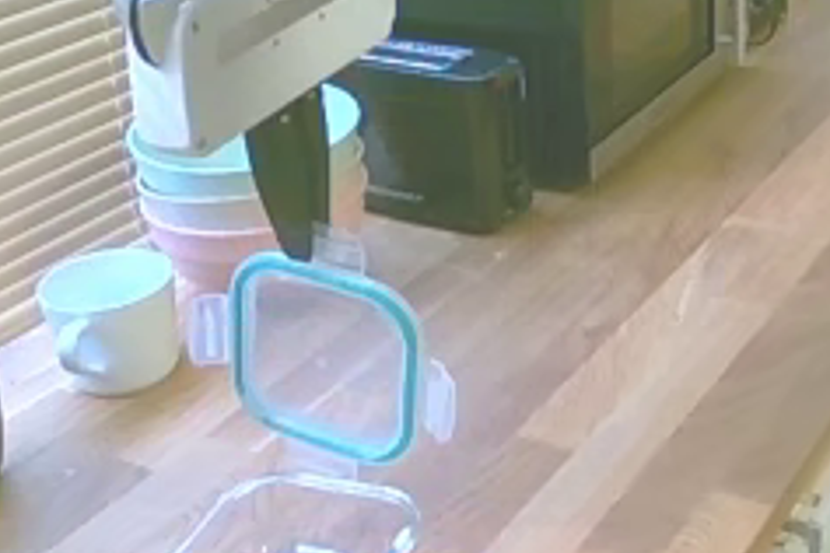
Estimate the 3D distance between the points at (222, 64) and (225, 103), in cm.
1.9
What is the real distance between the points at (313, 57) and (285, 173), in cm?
6.4
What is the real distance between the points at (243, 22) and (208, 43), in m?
0.032
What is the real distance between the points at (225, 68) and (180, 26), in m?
0.039
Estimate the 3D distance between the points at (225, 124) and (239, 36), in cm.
4.4
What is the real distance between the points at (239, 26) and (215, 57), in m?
0.024
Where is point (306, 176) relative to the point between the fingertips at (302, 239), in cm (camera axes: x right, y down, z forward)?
0.6, -3.4, -2.8
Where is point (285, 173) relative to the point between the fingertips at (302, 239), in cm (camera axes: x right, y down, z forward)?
-0.4, -3.5, -4.1
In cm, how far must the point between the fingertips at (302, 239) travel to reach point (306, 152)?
5.6
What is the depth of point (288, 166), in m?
0.742
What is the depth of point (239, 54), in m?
0.677
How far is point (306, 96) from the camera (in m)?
0.747
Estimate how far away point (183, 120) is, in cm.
64.9
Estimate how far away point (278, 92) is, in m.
0.711
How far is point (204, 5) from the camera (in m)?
0.647
